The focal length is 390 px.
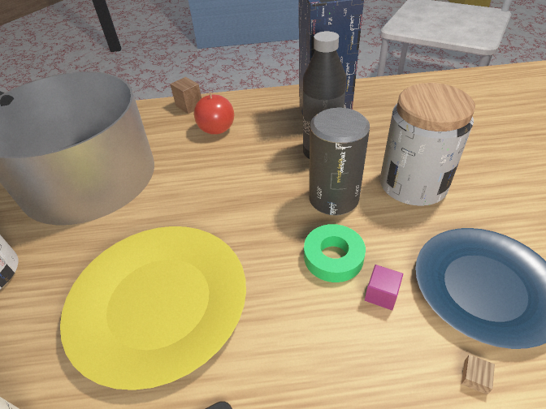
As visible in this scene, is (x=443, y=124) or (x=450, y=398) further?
(x=443, y=124)

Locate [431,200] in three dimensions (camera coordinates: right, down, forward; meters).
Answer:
(0.200, -0.005, 0.492)

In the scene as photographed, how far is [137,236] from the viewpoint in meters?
0.473

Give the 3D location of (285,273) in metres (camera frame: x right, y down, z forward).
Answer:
(0.014, 0.078, 0.443)

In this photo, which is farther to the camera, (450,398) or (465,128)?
(465,128)

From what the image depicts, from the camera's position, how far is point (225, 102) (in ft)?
1.993

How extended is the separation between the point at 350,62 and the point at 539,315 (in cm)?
39.1

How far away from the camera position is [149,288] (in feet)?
1.422

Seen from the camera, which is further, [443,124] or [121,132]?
[121,132]

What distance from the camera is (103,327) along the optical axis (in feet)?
1.317

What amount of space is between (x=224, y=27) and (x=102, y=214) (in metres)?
2.325

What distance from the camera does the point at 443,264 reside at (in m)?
0.431

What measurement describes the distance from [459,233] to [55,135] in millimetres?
596

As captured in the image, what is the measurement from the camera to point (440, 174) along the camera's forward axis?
18.10 inches

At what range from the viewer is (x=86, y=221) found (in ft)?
1.689

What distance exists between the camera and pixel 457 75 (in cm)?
73.0

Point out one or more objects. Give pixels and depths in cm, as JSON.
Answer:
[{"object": "plate", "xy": [153, 307], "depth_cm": 41.6}, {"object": "block", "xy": [383, 286], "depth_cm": 39.0}]

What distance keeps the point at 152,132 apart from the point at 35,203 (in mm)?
225
